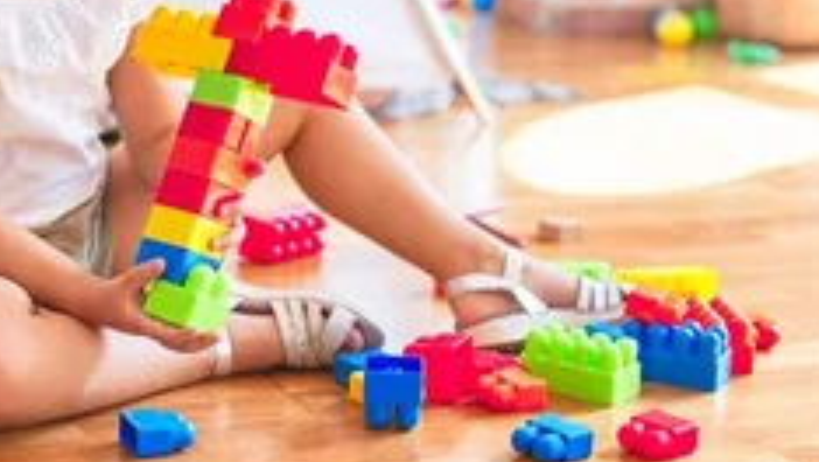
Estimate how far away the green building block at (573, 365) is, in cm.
170.6
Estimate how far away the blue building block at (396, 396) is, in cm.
160.5
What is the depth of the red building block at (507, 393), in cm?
166.0
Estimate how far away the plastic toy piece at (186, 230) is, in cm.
146.3
